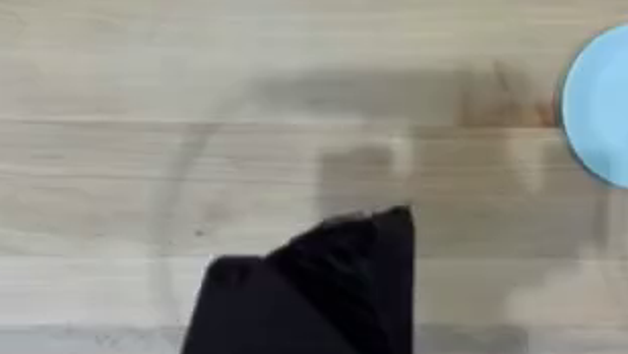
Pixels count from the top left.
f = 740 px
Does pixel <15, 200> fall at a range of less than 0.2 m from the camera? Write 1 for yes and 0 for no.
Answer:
0
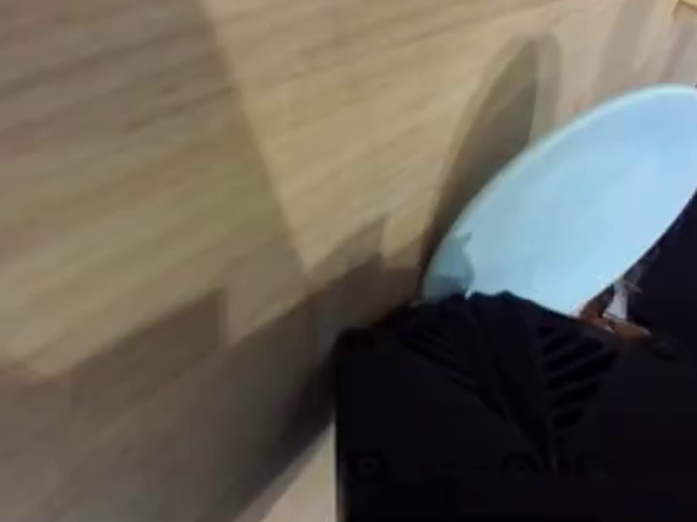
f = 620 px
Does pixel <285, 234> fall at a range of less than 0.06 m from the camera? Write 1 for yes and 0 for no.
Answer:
0
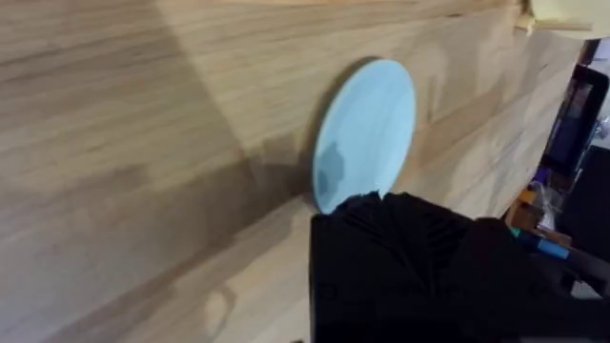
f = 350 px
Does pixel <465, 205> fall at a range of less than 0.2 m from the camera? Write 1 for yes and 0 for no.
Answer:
0
